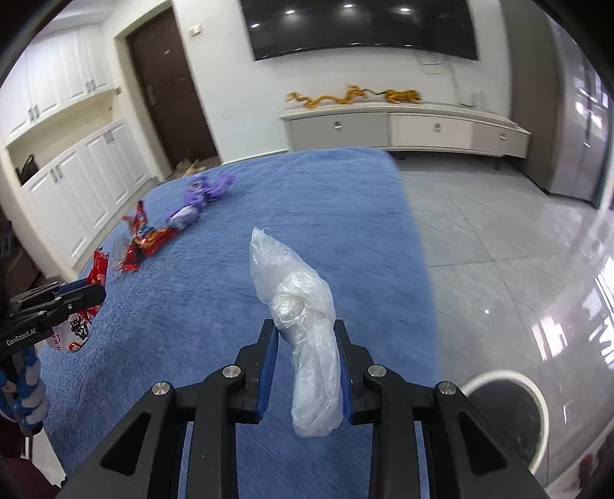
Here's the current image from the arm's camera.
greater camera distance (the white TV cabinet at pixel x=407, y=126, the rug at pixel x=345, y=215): white TV cabinet
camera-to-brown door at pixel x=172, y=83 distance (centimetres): 159.7
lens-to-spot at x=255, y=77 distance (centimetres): 119.9
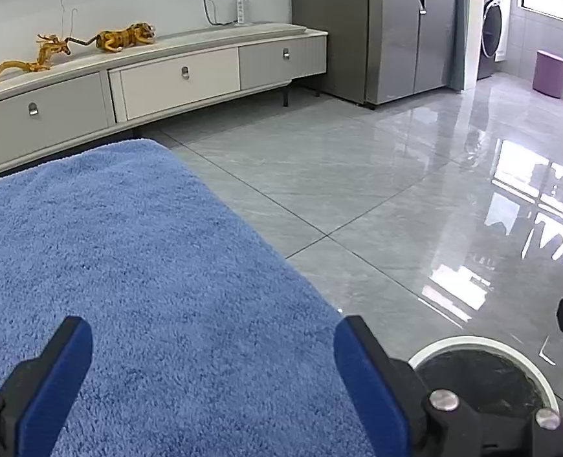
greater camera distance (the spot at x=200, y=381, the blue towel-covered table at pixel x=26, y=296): blue towel-covered table at pixel x=26, y=296
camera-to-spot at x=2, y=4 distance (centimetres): 108.4
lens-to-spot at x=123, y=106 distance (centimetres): 142.8
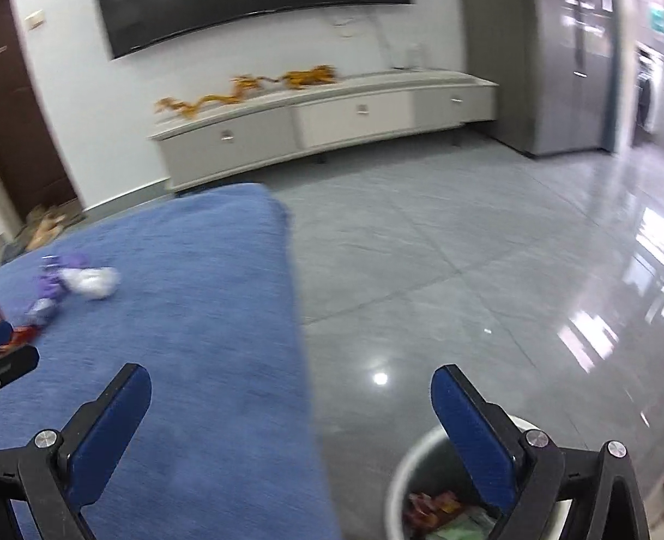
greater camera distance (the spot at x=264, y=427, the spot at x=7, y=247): spot at x=7, y=247
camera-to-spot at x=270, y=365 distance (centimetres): 25.2
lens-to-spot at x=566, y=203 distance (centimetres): 126.6
